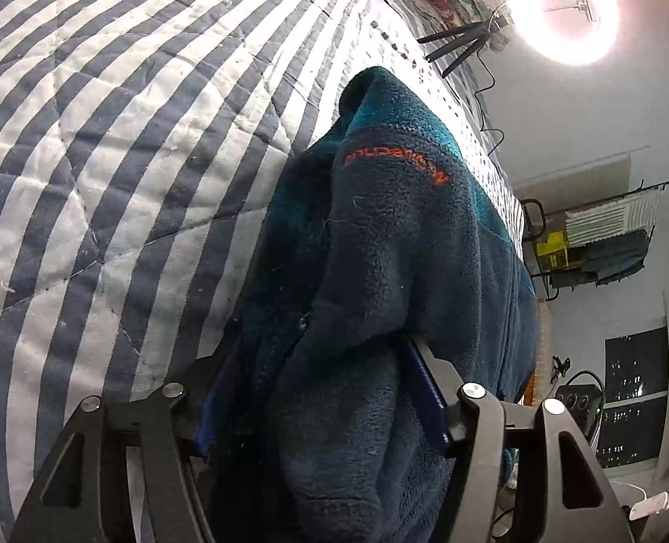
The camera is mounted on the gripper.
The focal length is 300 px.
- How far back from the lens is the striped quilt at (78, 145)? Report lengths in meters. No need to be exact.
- About 0.07 m.
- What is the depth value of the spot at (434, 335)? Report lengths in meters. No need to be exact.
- About 0.10 m.
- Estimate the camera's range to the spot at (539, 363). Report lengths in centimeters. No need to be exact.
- About 146 cm.
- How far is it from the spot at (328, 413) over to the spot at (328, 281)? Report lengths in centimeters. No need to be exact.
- About 4 cm.
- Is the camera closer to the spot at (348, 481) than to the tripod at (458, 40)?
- Yep.
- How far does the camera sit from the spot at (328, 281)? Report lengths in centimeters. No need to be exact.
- About 9 cm.
